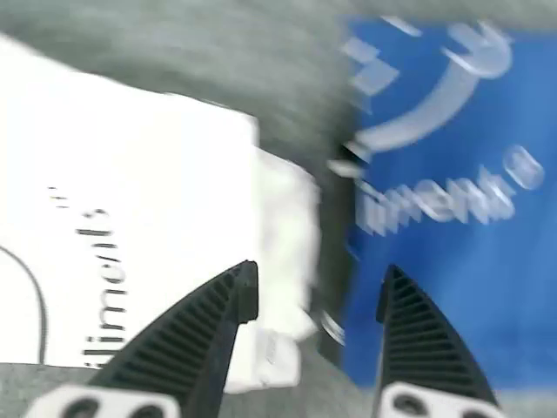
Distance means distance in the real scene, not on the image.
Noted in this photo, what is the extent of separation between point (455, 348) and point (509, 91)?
11.9cm

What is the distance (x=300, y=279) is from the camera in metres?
0.20

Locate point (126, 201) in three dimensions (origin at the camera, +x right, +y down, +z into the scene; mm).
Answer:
(-80, -4, 196)

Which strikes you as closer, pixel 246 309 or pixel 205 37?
pixel 246 309

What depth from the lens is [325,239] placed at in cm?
21.9

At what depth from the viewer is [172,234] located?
19.7 centimetres

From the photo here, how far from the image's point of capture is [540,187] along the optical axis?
0.566 ft

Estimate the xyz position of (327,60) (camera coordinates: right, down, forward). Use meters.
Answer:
(0.021, -0.079, 0.208)

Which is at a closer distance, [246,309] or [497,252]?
[246,309]

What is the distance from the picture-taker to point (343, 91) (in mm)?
211

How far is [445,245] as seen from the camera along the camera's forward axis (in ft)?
0.57

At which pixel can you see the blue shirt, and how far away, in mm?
(435,192), 169 mm

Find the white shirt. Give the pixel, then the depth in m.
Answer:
[131, 200], 0.196 m

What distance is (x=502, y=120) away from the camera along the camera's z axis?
0.536 feet

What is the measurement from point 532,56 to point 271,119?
0.12m

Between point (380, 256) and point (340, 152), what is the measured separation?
2.62 inches

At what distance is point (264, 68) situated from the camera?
204 millimetres

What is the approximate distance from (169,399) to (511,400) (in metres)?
0.26

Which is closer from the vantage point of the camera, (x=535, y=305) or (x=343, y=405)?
(x=535, y=305)
